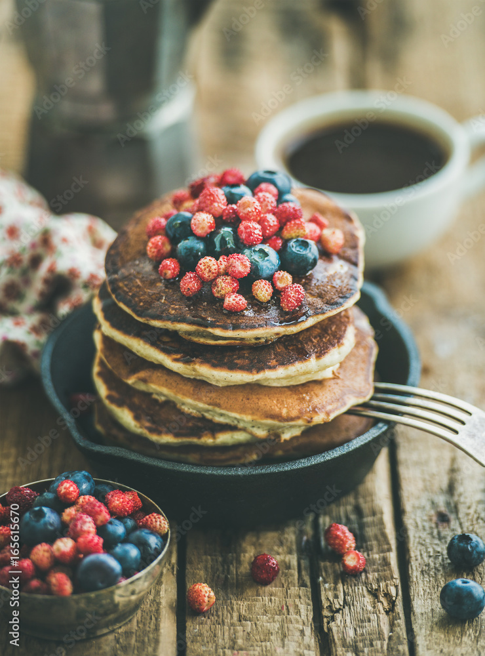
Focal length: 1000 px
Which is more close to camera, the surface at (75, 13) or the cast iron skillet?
cast iron skillet
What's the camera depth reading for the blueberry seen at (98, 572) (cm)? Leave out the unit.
34.8
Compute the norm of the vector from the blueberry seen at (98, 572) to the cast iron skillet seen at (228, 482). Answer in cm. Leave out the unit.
6.1
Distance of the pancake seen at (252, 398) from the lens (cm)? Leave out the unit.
38.6
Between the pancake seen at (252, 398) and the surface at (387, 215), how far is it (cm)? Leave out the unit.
16.7
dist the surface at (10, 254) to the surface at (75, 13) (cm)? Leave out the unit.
12.4
